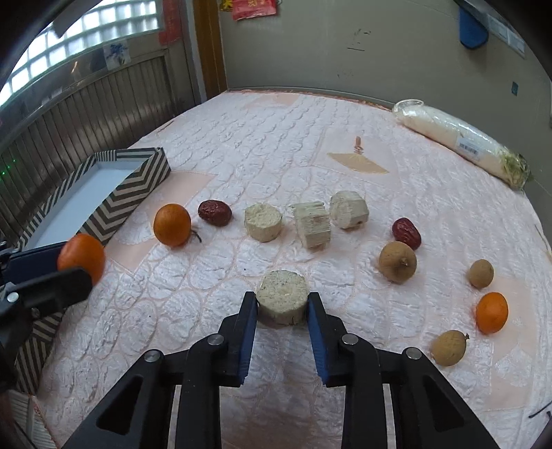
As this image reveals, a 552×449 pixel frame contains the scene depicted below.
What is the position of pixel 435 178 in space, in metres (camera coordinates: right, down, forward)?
(0.207, -0.088, 0.212)

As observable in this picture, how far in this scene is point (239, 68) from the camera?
0.560m

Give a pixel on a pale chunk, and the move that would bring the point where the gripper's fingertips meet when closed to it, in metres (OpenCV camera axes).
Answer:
(283, 301), offset (0.002, -0.007, -0.019)

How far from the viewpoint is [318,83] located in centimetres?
52.9

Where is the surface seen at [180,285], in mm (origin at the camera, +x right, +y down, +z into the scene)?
(-68, 28, 136)

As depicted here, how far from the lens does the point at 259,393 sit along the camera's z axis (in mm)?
94

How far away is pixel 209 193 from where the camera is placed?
0.641 ft

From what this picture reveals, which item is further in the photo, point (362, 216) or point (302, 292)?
point (362, 216)

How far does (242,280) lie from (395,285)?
10.5 cm

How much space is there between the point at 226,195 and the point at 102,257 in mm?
126

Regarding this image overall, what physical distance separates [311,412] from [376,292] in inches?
3.37

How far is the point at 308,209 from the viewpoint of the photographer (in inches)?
5.41

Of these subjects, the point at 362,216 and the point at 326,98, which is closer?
the point at 362,216

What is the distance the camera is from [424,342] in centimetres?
10.1

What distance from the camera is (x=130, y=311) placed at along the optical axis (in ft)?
0.401

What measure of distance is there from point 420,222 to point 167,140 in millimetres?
394

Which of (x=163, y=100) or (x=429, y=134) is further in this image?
(x=163, y=100)

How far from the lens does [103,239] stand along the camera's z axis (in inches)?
6.26
